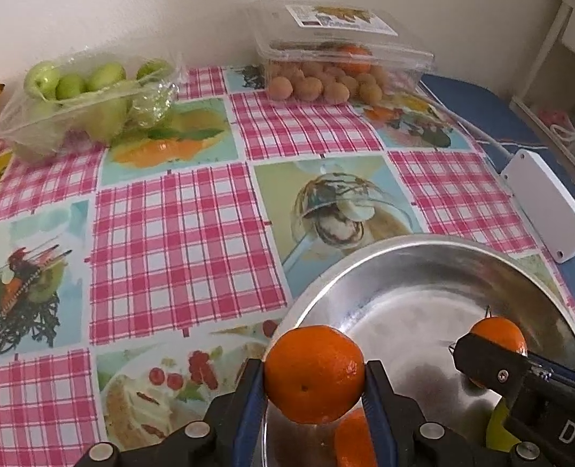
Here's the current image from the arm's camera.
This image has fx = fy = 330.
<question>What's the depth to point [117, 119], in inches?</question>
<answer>9.7 inches</answer>
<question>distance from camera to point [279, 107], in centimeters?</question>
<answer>32.0 centimeters</answer>
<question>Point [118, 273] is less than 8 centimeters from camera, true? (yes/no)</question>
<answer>no</answer>
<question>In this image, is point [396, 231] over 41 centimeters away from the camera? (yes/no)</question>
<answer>no</answer>
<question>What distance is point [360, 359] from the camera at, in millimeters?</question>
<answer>105 millimeters</answer>
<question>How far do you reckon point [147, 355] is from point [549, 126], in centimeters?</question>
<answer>63.5 centimeters</answer>
